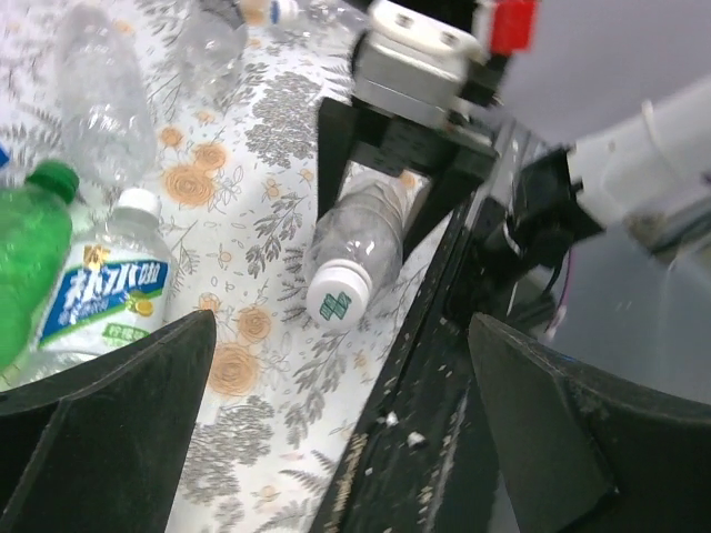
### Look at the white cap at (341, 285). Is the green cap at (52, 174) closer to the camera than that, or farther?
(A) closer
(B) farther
B

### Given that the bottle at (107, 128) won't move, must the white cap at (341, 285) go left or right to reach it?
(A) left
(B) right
A

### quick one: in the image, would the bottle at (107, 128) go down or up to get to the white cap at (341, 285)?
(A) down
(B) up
A

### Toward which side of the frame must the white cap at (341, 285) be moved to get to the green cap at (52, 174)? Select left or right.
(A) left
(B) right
A

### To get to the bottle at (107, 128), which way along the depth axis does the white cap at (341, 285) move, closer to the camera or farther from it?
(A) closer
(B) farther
B

